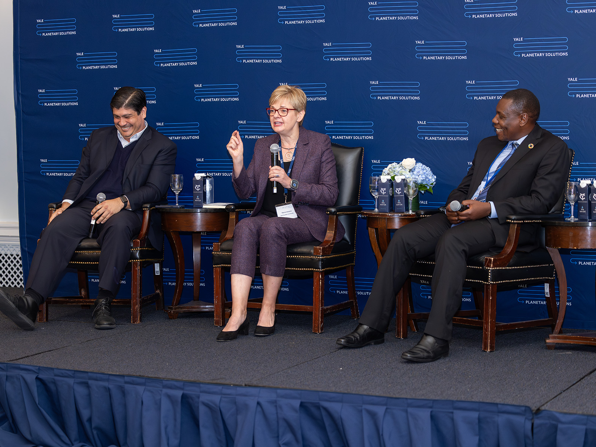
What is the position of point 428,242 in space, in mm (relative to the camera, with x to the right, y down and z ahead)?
(647, 93, 3230)

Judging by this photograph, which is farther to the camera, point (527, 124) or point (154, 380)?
point (527, 124)

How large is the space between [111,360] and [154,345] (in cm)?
34

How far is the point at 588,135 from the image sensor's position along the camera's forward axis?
367 cm

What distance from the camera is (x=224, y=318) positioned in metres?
3.76

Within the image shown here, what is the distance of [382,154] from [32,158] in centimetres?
266

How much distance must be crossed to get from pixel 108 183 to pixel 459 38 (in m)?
2.32

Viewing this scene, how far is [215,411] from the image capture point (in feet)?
7.97

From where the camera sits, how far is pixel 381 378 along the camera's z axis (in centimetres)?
259

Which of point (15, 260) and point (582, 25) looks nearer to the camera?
point (582, 25)

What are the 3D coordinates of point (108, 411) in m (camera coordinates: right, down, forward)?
(-0.74, 0.74, 2.59)

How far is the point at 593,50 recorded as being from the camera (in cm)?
362

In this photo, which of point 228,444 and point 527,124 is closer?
point 228,444

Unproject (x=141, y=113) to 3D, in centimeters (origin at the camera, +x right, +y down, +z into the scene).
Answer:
(-99, -70, 413)

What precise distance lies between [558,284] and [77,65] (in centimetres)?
363

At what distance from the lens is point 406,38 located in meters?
4.01

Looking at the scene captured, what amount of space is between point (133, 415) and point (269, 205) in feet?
5.06

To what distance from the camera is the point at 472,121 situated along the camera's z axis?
3888mm

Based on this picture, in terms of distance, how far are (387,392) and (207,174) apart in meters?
2.57

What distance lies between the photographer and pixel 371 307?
124 inches

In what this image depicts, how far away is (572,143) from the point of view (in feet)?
12.1

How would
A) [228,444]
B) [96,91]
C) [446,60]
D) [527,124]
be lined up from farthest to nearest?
[96,91] → [446,60] → [527,124] → [228,444]

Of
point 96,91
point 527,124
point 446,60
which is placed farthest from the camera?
point 96,91
